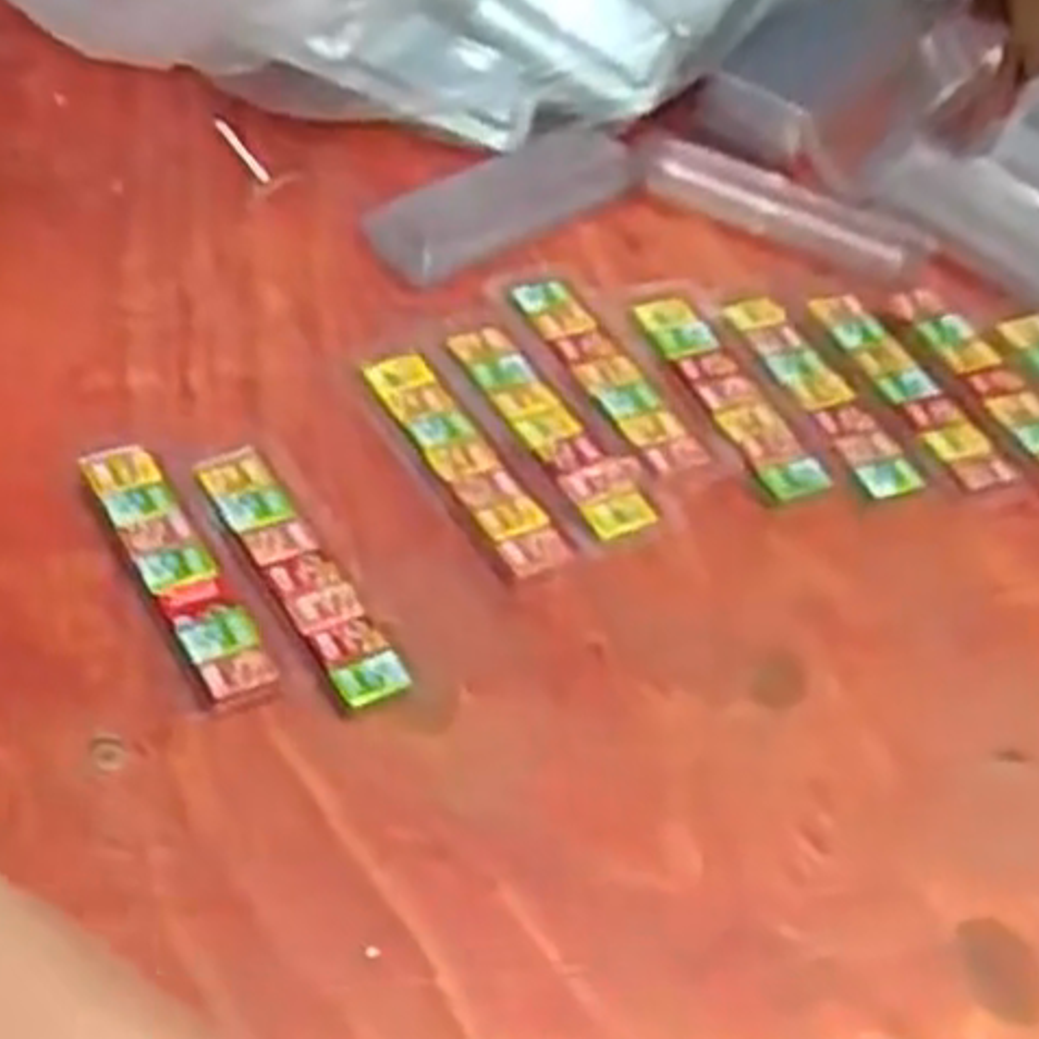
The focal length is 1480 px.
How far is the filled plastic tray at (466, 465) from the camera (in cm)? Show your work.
Endpoints: (382, 356), (549, 570)
True size ≈ 10.3 cm
Size in pixels = √((549 − 382)² + (570 − 356)²) = 271 px
Depth = focal length × true size ÷ size in pixels = 1480 × 10.3 ÷ 271 = 56.3 cm
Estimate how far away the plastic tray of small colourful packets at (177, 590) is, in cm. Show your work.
Endpoints: (106, 448), (252, 696)
True size ≈ 10.1 cm
Size in pixels = √((252 − 106)² + (696 − 448)²) = 288 px
Depth = focal length × true size ÷ size in pixels = 1480 × 10.1 ÷ 288 = 51.9 cm
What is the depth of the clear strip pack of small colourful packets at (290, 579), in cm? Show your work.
Endpoints: (219, 453), (383, 703)
True size ≈ 10.5 cm
Size in pixels = √((383 − 219)² + (703 − 453)²) = 299 px
Depth = focal length × true size ÷ size in pixels = 1480 × 10.5 ÷ 299 = 52.0 cm
